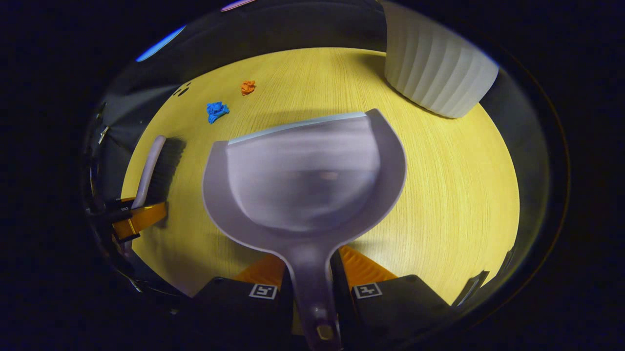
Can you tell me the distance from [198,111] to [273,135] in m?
0.244

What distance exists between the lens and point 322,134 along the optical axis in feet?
0.560

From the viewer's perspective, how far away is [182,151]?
20.6 centimetres

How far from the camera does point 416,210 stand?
0.437ft

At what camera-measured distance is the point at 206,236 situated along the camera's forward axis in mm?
153

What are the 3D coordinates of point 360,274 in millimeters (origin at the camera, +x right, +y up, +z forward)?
(31, -70, 81)

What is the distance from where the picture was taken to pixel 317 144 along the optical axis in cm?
17.0

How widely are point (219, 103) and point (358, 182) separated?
0.273m

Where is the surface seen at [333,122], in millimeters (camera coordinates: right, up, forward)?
(23, 75, 170)

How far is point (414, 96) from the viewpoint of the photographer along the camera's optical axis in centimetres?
16.4

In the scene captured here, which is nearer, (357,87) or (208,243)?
(208,243)

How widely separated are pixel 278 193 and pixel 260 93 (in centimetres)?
21.1

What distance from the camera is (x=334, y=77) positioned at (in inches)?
8.84

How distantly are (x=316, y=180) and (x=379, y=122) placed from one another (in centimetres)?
10.4

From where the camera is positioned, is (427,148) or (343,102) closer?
(427,148)

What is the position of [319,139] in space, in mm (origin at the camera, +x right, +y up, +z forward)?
(7, 51, 171)

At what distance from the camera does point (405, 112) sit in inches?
6.95

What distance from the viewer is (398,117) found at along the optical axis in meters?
0.175

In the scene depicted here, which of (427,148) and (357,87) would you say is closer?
(427,148)

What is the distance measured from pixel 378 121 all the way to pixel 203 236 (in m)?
0.268
